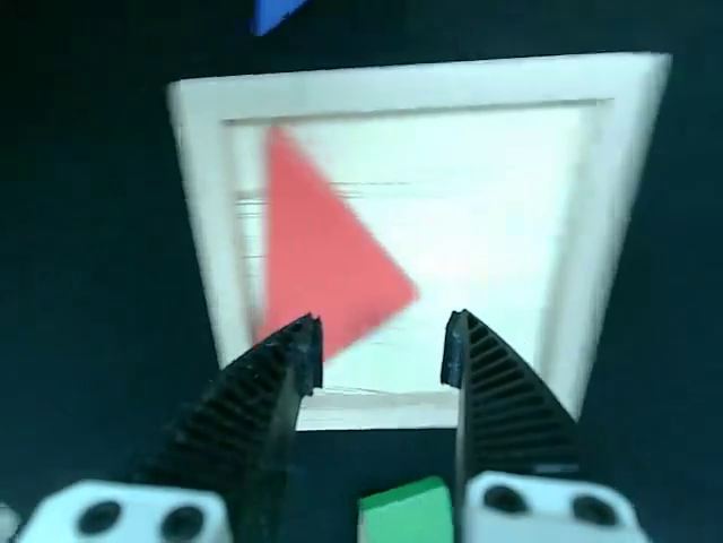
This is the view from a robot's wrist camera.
Q1. Distance of point (564,113) from the lens? Tell me briefly.
A1. Looks like 14.3 cm.

Q2. Distance of point (424,373) from the lens? Tell me briefly.
A2. Looks like 18.6 cm.

Q3. Distance of point (650,222) from the lens? Tell me briefly.
A3. Looks like 16.5 cm.

Q4. Distance of point (504,517) from the lens? Tell me briefly.
A4. Looks like 7.2 cm.

Q5. Distance of point (175,213) from the lens? Tell me briefly.
A5. Looks like 15.7 cm.

Q6. Distance of point (255,378) from the lens? Tell me briefly.
A6. Looks like 10.7 cm.

Q7. Camera distance of point (471,274)? Tell me briefly.
A7. The camera is 16.8 cm from point (471,274).

